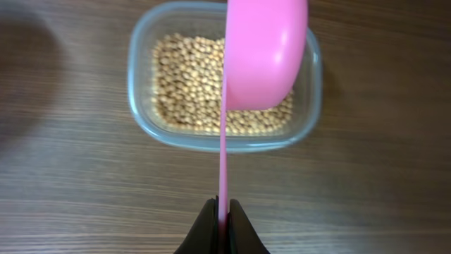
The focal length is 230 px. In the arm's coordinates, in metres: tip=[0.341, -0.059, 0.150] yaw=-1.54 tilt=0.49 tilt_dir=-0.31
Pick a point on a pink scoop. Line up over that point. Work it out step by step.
Pink scoop: pixel (266, 22)
Where the gripper would land: (197, 163)
Error right in the image ≈ 0.020 m
Error up in the image ≈ 0.081 m
Image right, in the arm's axes = (cos(yaw), sin(yaw)) = (cos(-1.54), sin(-1.54)) = (0.031, -1.000)
Image up, in the arm's axes = (-sin(yaw), cos(yaw)) = (1.000, 0.031)
Move = error right × image right + error up × image up = 0.020 × (0.031, -1.000) + 0.081 × (1.000, 0.031) = (0.082, -0.017) m
Goal = tip + move = (0.341, -0.059) + (0.082, -0.017) = (0.423, -0.076) m
Distance to move = √(0.082² + (-0.017)²) = 0.084 m
Lined up before moving (within 0.02 m)? 0.084 ≥ 0.02, so no
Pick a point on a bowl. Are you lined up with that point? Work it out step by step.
Bowl: pixel (193, 18)
Where the gripper would land: (197, 163)
Error right in the image ≈ -0.009 m
Error up in the image ≈ 0.129 m
Image right, in the arm's axes = (cos(yaw), sin(yaw)) = (cos(-1.54), sin(-1.54)) = (0.031, -1.000)
Image up, in the arm's axes = (-sin(yaw), cos(yaw)) = (1.000, 0.031)
Move = error right × image right + error up × image up = -0.009 × (0.031, -1.000) + 0.129 × (1.000, 0.031) = (0.129, 0.013) m
Goal = tip + move = (0.341, -0.059) + (0.129, 0.013) = (0.470, -0.046) m
Distance to move = √(0.129² + 0.013²) = 0.130 m
Lined up (within 0.02 m)? 0.130 ≥ 0.02, so no
